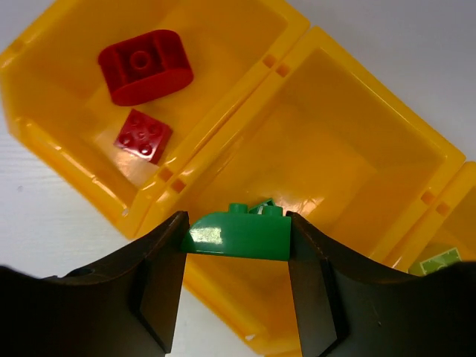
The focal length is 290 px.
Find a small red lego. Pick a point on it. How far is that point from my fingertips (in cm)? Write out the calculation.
Where the fingertips would meet: pixel (235, 218), depth ≈ 14.9 cm
Small red lego: pixel (144, 137), depth ≈ 21.8 cm
Forward = object depth - fingertip depth = 21.8 - 14.9 = 6.9 cm
Right of the fingertips ≈ -6.8 cm
Down from the fingertips ≈ -5.1 cm
Distance = sqrt(forward^2 + right^2 + down^2) = sqrt(6.9^2 + (-6.8)^2 + (-5.1)^2) = 10.9 cm
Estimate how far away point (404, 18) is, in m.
0.253
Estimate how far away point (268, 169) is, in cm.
23.9
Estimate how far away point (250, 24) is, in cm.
19.7
